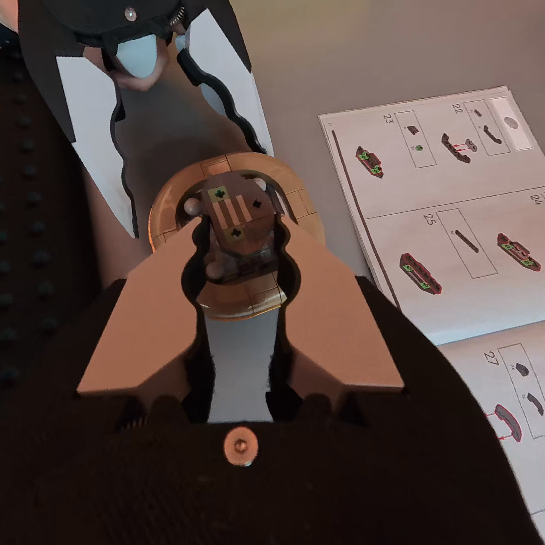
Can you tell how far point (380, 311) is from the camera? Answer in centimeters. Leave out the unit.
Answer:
8.6
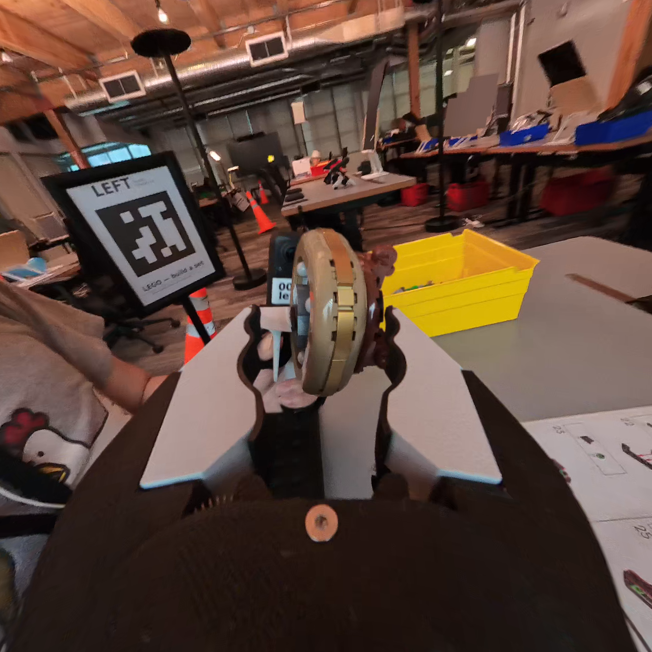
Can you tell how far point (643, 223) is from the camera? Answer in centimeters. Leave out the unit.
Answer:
173.1
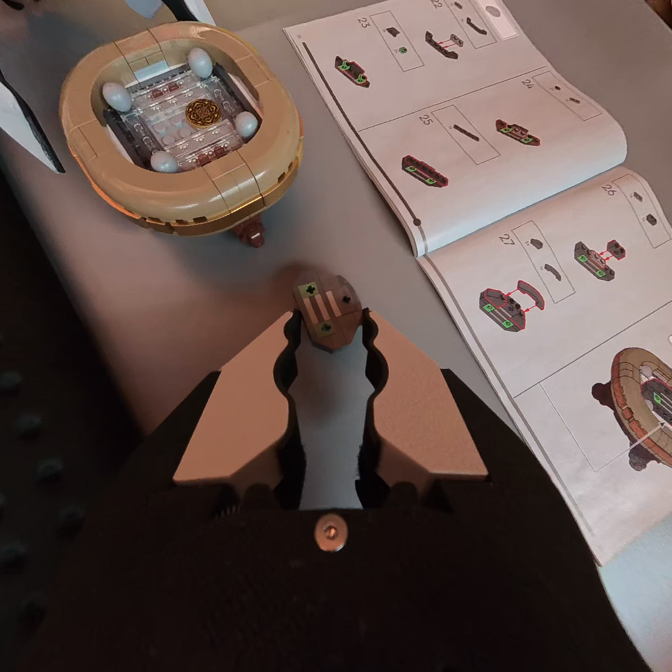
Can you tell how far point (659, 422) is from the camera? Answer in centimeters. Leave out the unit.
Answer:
16.9
